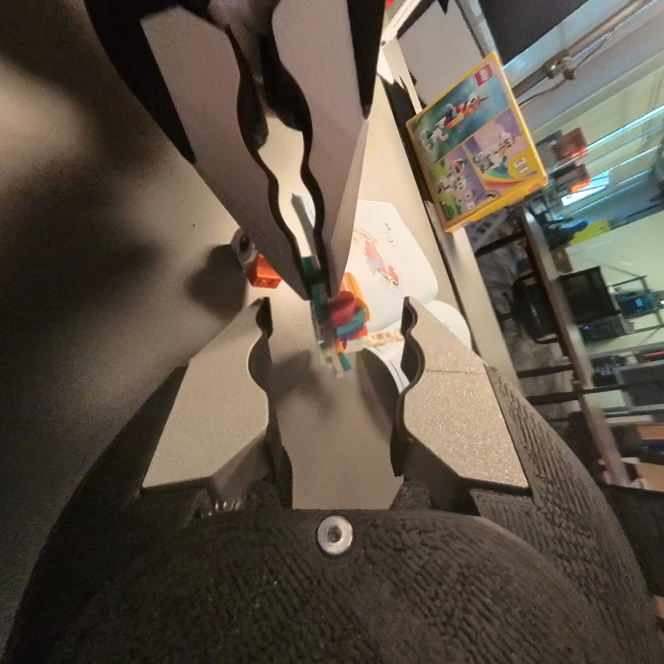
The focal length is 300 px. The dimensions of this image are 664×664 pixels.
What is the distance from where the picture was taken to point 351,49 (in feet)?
0.313

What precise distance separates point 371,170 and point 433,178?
0.176 m

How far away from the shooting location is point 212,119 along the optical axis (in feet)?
0.331

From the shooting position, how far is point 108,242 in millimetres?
133

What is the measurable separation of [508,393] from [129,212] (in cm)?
17.2

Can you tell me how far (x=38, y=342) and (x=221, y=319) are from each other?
7.0cm

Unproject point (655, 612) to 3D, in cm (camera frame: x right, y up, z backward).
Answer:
(173.5, -149.8, -161.6)

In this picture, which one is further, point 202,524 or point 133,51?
point 133,51

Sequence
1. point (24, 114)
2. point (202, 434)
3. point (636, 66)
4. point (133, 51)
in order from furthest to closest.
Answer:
point (636, 66), point (24, 114), point (133, 51), point (202, 434)

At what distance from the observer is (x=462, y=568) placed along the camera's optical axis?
0.047 metres

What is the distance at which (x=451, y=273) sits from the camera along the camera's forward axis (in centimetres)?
44.5

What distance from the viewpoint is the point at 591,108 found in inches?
150.20

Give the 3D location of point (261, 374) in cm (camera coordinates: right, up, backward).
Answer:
(-2.4, -1.4, -10.5)

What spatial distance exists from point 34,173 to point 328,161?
0.388 ft

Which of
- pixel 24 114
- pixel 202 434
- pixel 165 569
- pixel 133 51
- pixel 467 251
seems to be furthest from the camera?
pixel 467 251

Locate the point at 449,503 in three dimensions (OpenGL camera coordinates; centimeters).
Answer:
(2.6, -3.8, -6.7)

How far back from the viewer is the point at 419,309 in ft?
0.393

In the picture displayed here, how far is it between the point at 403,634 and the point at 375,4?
0.152 m

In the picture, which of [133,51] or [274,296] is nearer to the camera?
[133,51]

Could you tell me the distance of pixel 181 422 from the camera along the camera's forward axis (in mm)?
76

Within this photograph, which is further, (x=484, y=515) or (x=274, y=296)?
(x=274, y=296)

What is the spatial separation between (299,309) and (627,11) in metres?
0.769

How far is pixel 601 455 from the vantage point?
1671mm
